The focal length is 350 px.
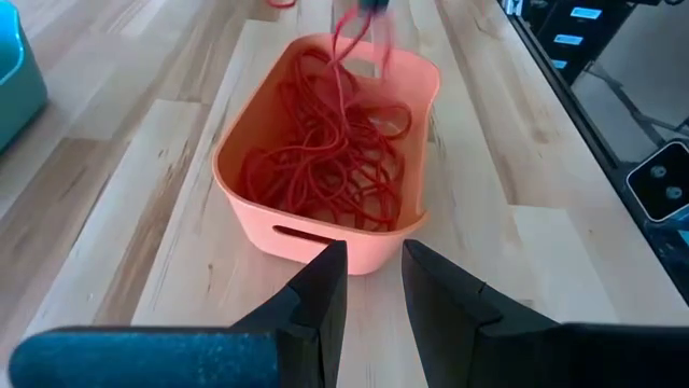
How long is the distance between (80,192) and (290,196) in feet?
0.417

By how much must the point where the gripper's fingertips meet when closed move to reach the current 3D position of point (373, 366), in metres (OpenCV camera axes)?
(0.003, 0.063, 0.058)

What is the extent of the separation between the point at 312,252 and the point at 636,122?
2332 millimetres

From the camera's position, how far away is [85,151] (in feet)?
0.744

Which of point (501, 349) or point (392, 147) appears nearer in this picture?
point (501, 349)

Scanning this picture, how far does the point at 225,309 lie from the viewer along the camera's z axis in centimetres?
17.6

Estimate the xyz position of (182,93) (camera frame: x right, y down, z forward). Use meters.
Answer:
(-0.130, -0.082, 0.275)

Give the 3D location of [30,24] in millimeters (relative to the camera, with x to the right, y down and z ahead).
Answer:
(-280, -153, 307)

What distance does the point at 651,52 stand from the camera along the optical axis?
2200 millimetres

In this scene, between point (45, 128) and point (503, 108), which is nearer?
point (45, 128)

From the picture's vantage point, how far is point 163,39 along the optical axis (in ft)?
1.043

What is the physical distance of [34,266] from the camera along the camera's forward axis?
0.581 ft

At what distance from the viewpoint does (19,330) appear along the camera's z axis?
15.9cm

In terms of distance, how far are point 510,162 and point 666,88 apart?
2.665 metres

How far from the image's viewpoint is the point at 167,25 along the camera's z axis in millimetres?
335

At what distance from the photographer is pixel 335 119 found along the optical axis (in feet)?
0.768

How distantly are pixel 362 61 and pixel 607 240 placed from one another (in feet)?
0.698

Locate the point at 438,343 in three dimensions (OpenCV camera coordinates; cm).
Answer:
(2.0, 3.2, 7.6)

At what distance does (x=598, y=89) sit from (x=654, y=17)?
640mm

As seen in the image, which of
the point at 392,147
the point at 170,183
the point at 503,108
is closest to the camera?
the point at 170,183

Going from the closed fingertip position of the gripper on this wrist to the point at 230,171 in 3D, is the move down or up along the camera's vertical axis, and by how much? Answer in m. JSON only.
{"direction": "up", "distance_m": 0.032}

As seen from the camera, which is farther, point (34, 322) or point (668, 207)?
point (668, 207)

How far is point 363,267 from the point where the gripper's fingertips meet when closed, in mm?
74

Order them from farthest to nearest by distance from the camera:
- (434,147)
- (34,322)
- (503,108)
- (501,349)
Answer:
(503,108), (434,147), (34,322), (501,349)

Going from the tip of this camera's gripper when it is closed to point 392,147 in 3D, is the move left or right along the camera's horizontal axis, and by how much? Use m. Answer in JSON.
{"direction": "right", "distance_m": 0.023}

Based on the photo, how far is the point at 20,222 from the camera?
0.191 m

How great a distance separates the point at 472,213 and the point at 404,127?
0.258 feet
